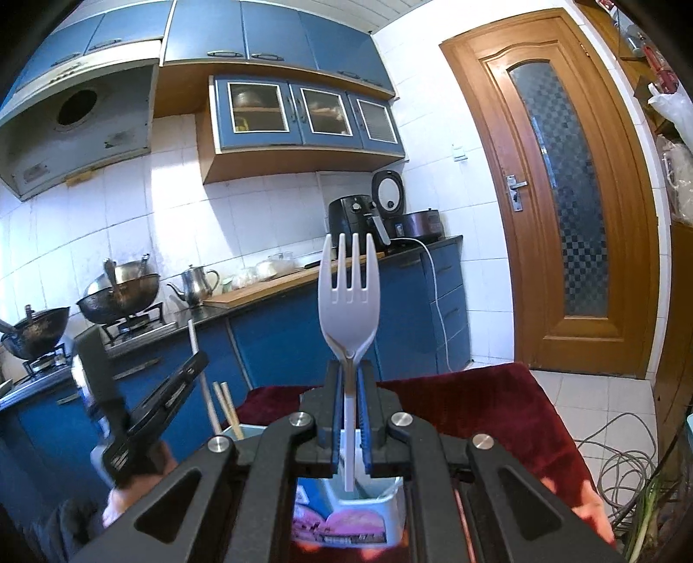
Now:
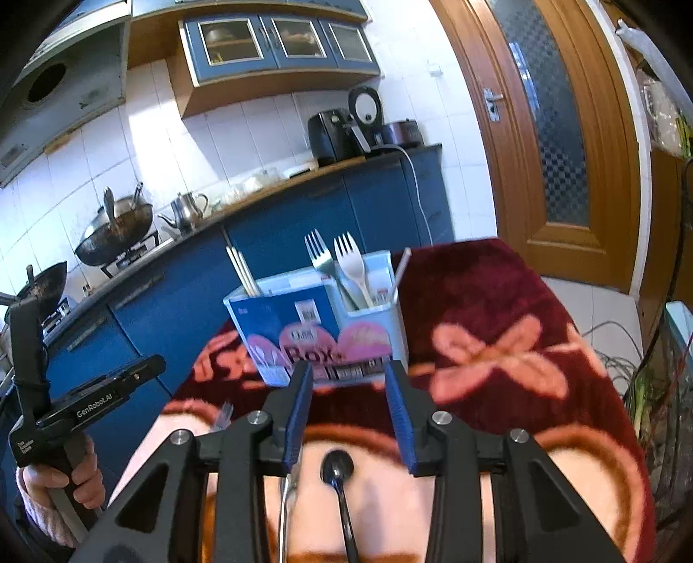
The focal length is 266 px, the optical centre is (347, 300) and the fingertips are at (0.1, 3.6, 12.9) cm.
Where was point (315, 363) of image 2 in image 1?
[301, 529]
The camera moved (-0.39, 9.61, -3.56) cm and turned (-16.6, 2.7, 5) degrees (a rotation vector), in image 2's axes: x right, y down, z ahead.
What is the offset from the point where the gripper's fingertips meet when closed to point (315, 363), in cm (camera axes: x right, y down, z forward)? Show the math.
Same point in image 1: (301, 529)
Lens distortion: too large to triangulate
Depth: about 27.5 cm
Right of the camera: about -3.3 cm
Down from the camera: about 6.7 cm
Offset = (right, down, depth) - fingertips = (-3.3, 6.7, 27.5) - (0.1, 3.6, 12.9) = (-3.4, 3.1, 14.6) cm
Would the fingertips close on that exact spot? no
